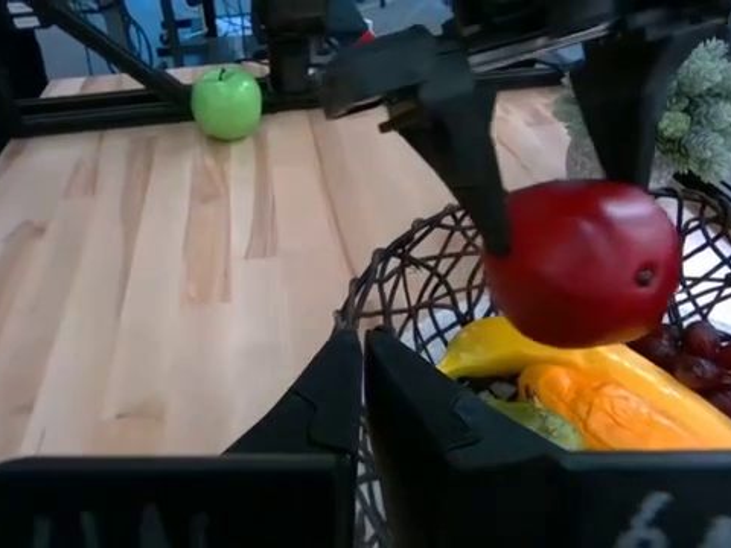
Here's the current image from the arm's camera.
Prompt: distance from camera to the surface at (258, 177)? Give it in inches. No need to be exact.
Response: 20

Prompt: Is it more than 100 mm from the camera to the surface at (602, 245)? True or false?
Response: True.

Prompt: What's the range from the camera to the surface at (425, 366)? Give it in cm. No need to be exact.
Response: 8

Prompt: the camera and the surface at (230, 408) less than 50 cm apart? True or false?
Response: True.

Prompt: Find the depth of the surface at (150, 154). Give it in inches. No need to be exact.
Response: 22

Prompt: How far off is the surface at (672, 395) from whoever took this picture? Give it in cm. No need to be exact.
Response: 27

